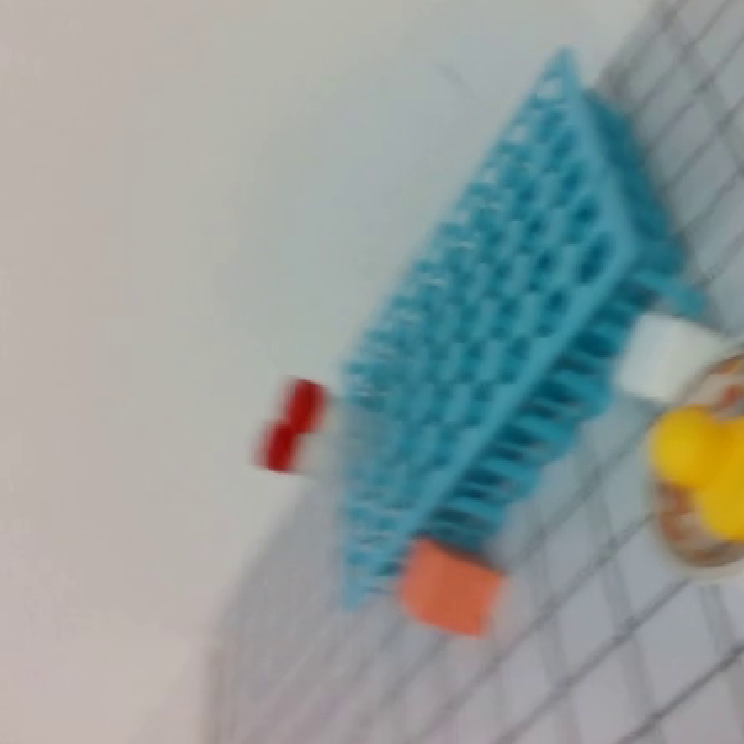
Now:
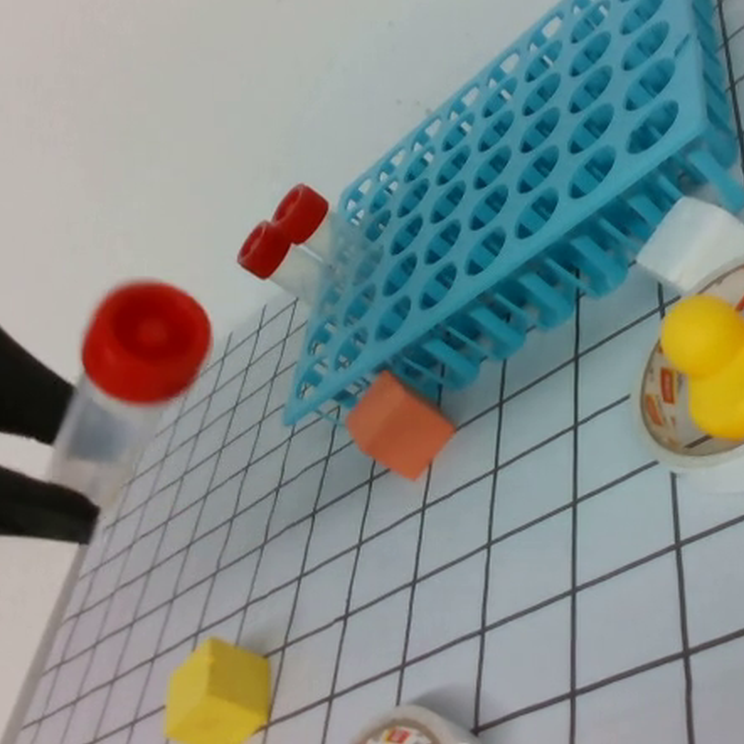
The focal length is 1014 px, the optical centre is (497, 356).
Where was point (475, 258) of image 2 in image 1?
[471, 411]
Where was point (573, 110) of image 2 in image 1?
[523, 252]
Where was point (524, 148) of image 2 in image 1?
[491, 296]
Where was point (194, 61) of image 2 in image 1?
[176, 287]
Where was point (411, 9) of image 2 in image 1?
[359, 187]
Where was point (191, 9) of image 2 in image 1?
[161, 243]
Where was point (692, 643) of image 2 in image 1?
out of view
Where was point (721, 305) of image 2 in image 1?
[700, 413]
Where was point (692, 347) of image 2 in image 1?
[682, 461]
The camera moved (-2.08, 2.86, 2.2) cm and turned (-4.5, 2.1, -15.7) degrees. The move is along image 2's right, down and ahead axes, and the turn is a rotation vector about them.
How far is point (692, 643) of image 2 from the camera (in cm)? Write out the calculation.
Match in image 1: out of view, so can't triangulate
Depth by eye ~ 32.4 cm
